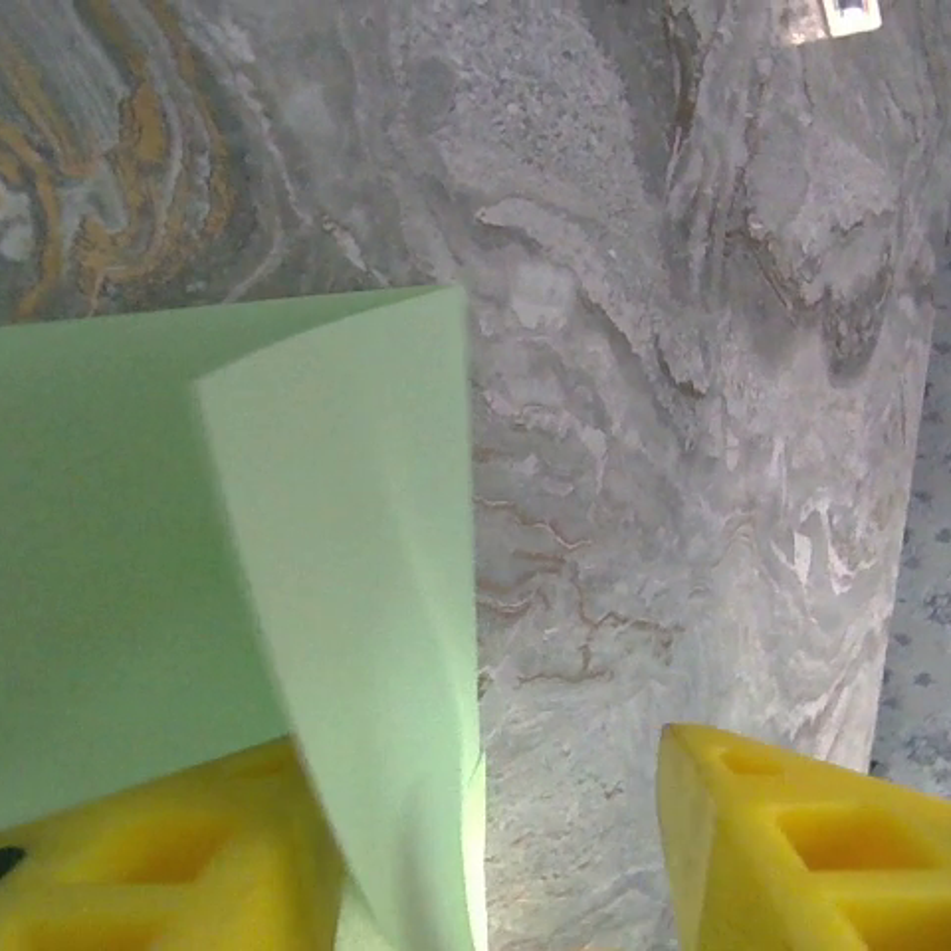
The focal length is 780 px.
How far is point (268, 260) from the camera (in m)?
0.12
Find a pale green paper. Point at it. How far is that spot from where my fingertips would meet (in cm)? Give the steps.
Where the fingertips would meet: pixel (500, 769), depth: about 9.3 cm
Pale green paper: pixel (363, 724), depth: about 9.5 cm
Forward = object depth - fingertip depth = 9.5 - 9.3 = 0.2 cm
Right of the fingertips: about -1.7 cm
Down from the fingertips: about -0.5 cm
Total distance = sqrt(forward^2 + right^2 + down^2) = sqrt(0.2^2 + (-1.7)^2 + (-0.5)^2) = 1.8 cm
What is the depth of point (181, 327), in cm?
10.5
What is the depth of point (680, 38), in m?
0.21
